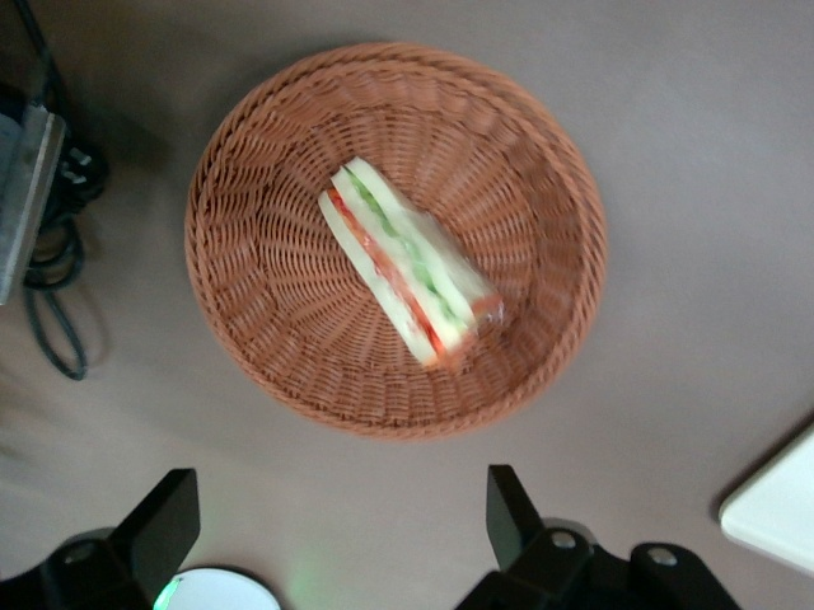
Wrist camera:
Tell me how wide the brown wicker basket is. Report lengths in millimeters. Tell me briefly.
It's about 284 millimeters across.
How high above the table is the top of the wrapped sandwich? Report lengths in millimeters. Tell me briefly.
It reaches 135 millimeters.
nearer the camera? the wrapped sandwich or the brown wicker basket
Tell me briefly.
It's the wrapped sandwich.
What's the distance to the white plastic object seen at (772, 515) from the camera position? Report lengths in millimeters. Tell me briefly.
Roughly 482 millimeters.
